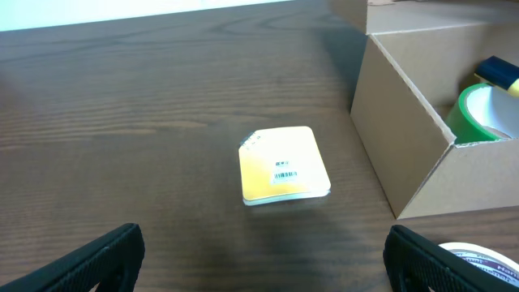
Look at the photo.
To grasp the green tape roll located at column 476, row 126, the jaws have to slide right.
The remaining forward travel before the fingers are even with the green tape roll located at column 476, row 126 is 5.0 in.
